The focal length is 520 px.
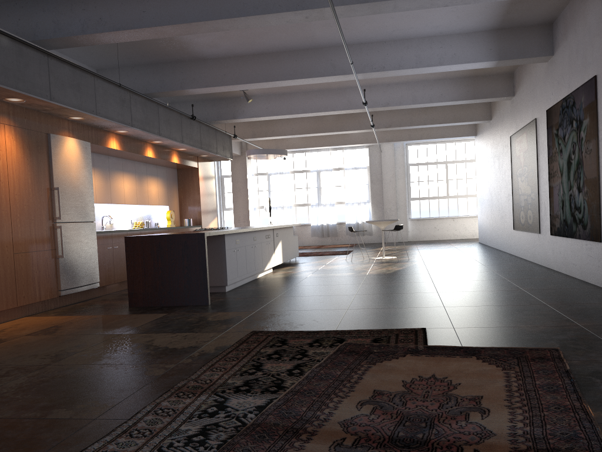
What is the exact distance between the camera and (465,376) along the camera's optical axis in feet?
10.7

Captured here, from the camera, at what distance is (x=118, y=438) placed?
2.60 metres

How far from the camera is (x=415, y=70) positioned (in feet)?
28.8

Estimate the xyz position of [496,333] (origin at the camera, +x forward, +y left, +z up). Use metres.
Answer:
(4.51, -1.50, -0.83)

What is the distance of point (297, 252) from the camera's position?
527 inches

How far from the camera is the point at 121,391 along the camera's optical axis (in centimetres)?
343

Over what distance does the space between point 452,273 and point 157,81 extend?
6.24 metres

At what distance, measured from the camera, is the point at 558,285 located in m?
7.03

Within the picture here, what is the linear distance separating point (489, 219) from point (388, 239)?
18.0ft

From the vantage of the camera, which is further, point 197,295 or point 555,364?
point 197,295

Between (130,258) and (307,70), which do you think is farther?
(307,70)

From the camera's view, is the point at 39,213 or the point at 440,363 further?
the point at 39,213

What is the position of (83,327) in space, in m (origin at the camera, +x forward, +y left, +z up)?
(5.77, 2.65, -1.00)

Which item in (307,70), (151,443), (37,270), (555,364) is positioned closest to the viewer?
(151,443)

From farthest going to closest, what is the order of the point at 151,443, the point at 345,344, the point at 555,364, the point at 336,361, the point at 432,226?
the point at 432,226
the point at 345,344
the point at 336,361
the point at 555,364
the point at 151,443

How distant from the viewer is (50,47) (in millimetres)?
6768

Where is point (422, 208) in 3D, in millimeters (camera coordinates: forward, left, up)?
(20195, -3871, 1137)

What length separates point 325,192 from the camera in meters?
20.4

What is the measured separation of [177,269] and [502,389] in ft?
16.3

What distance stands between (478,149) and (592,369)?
14.1 metres

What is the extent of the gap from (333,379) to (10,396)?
214 cm

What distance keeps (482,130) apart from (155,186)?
9.67 metres

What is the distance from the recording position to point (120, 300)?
7.78 metres
